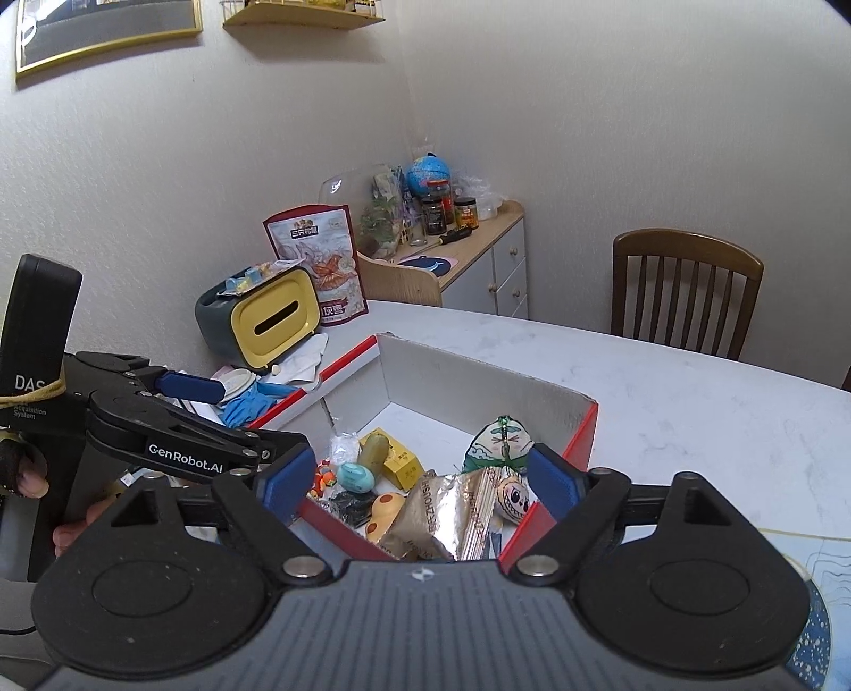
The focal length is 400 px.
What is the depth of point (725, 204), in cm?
81.8
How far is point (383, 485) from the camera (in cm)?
41.6
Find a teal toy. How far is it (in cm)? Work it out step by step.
Location: (355, 477)
Endpoints: (337, 471), (374, 485)
Span in the image = sqrt((374 - 337)^2 + (485 - 471)^2) = 40 px
True span: about 3.9 cm
Distance = focal length * true span / span in the image = 400 * 3.9 / 40 = 39.0 cm
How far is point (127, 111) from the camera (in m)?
0.443
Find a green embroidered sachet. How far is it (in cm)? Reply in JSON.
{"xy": [498, 444], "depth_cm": 37.5}
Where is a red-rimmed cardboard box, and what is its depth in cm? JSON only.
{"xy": [583, 436], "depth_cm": 31.1}
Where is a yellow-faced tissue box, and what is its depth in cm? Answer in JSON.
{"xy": [274, 319], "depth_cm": 63.5}
